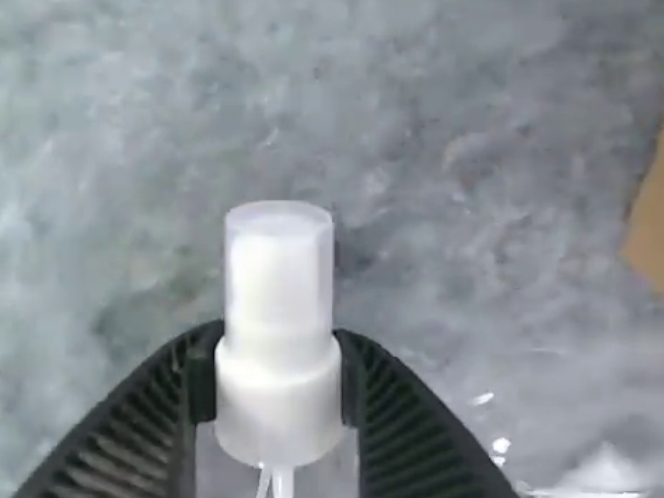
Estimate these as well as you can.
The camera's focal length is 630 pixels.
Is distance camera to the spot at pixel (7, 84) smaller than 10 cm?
No.

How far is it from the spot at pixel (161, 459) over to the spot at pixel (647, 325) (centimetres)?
They're about 13.9 cm apart.

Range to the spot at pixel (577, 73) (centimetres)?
The spot at pixel (577, 73) sits about 16.0 cm away.

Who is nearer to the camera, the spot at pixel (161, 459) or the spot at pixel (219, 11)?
The spot at pixel (161, 459) is in front.

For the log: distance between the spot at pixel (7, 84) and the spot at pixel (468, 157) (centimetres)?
They're about 12.7 cm apart.

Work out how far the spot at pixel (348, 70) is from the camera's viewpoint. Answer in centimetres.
That's 16.5 cm.

